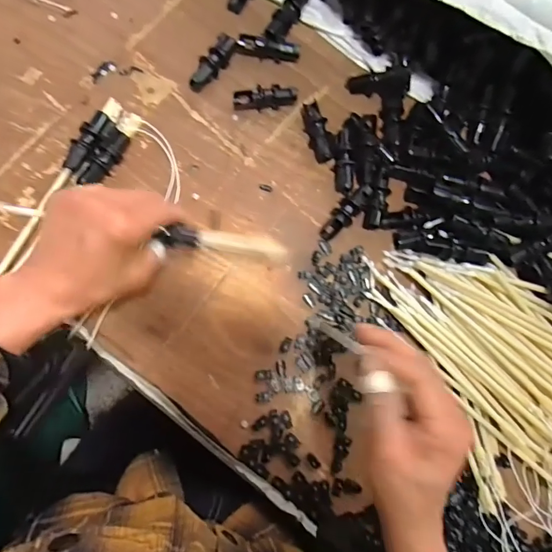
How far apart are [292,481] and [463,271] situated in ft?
0.857

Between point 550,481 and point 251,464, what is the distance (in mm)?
286

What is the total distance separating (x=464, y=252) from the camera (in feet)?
1.387

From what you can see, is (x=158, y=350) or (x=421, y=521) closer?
(x=421, y=521)

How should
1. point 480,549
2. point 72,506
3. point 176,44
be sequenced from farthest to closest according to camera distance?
point 176,44 > point 480,549 > point 72,506

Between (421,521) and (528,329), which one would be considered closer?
(421,521)

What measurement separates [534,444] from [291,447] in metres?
0.234

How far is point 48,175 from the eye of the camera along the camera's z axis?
0.422 meters

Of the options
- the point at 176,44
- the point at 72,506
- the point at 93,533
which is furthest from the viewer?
the point at 176,44

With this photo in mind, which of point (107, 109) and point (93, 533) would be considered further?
point (107, 109)

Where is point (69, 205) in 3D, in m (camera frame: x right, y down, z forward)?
(-0.140, -0.048, 0.291)

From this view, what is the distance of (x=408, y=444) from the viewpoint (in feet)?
0.850

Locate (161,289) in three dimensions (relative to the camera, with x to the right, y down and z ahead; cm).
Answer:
(-11.1, 1.3, 41.5)

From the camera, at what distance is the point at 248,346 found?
422mm

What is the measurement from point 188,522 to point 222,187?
29.8 cm

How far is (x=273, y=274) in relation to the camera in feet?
1.436

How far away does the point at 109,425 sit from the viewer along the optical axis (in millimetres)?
540

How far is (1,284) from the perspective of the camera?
291mm

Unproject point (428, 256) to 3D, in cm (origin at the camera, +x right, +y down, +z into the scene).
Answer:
(15.8, -2.0, 44.2)

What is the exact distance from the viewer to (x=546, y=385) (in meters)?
0.419

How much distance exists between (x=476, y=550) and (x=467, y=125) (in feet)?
1.419

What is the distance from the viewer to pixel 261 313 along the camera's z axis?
42.9 cm

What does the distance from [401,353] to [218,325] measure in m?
0.204
